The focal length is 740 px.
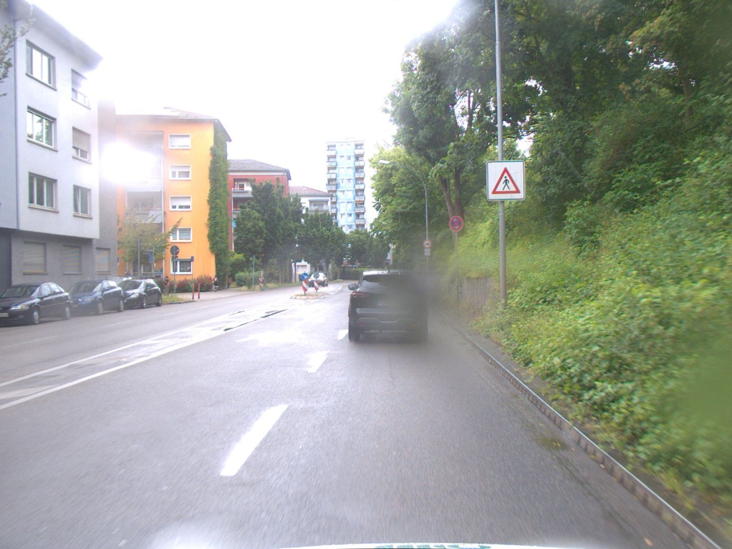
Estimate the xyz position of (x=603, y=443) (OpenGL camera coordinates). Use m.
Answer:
(2.13, -1.44, -6.55)

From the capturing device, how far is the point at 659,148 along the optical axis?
1594 cm

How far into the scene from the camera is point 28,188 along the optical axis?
34.5 m

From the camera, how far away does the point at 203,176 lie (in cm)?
6974

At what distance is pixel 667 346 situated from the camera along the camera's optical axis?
6546 mm

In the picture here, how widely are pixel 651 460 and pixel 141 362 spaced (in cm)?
976

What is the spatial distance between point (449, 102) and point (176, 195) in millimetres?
54191

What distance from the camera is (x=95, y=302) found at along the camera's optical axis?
31038 mm

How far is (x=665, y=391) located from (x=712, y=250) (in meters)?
4.05

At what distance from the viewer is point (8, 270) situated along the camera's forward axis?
3323cm

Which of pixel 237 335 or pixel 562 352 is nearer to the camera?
pixel 562 352

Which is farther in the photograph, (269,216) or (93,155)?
(269,216)

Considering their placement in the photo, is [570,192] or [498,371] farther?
[570,192]

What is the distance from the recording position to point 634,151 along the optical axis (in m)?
16.3

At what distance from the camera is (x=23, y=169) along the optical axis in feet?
112

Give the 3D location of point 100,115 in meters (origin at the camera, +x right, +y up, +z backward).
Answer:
(-15.67, 8.92, -44.18)

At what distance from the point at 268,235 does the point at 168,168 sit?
1327 centimetres

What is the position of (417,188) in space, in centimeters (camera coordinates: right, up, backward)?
(438, 695, -6247)

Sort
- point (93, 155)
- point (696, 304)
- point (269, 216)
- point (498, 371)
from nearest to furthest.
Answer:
point (696, 304), point (498, 371), point (93, 155), point (269, 216)

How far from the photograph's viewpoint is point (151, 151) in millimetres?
68137

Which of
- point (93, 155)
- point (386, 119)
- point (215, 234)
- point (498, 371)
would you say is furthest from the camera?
point (215, 234)

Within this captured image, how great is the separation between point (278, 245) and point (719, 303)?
75.0 meters

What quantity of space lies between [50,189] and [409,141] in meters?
23.3
